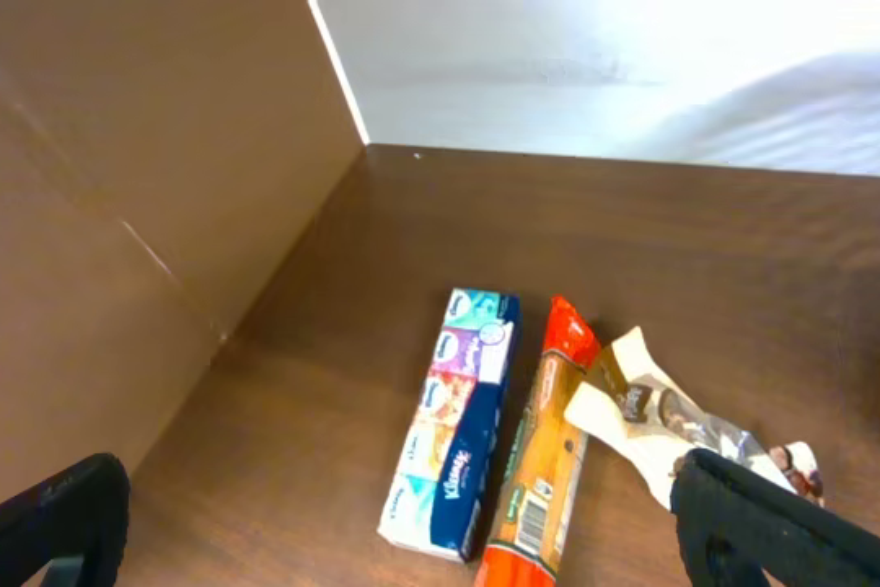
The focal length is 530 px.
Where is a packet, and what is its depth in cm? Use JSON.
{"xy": [540, 486], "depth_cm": 43.9}
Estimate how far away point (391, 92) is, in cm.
81.4
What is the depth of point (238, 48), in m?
0.646
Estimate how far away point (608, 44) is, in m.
0.626
